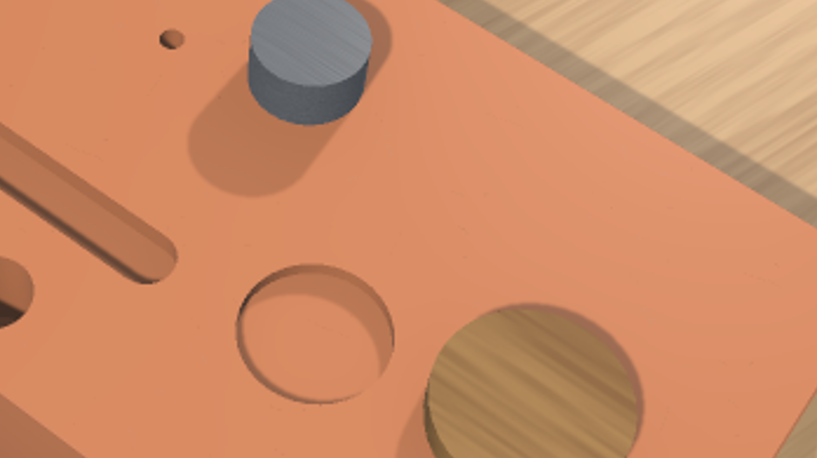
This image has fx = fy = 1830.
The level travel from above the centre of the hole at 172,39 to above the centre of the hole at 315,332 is 7 cm.
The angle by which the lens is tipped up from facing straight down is 33 deg.
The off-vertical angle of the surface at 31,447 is 0 deg.
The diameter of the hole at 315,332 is 3 cm.
